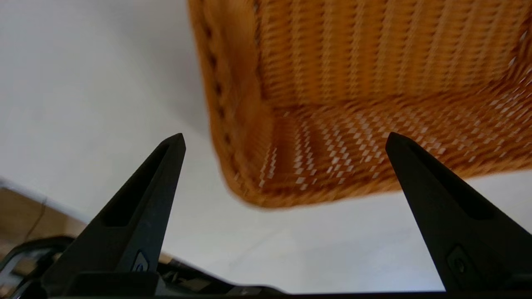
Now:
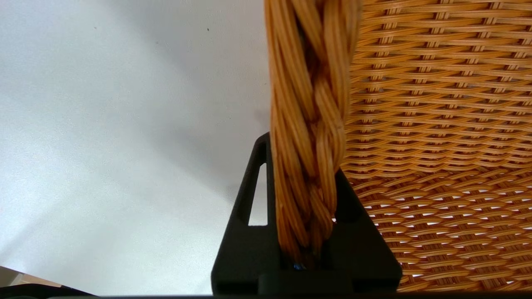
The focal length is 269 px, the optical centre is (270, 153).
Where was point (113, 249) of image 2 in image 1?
hidden
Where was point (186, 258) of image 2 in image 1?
[189, 194]
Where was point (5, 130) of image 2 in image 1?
[60, 78]
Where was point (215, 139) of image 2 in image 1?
hidden
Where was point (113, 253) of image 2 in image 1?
hidden
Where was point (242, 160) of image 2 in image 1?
hidden
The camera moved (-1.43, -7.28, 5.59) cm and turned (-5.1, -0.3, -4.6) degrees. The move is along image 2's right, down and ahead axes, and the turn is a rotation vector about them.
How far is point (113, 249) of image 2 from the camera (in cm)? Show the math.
In image 1: hidden, so can't triangulate
Depth by eye ≈ 19.3 cm
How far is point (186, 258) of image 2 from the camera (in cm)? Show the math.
In image 1: (189, 194)
Lens distortion: small
Without the rotation = (189, 194) rotated by (5.1, 0.3, 4.6) degrees = (189, 163)
Shift in y = 163 − 258 = -95 px
Pixels from centre = 163 − 153 = 10 px
Depth = (focal length × move down − pixels from centre × move ahead) ÷ shift = (269 × (-7.28) − 10 × 5.59) ÷ (-95) = (-1958.32 − 55.9) ÷ (-95) = -2014.22 ÷ (-95) = 21.2 cm
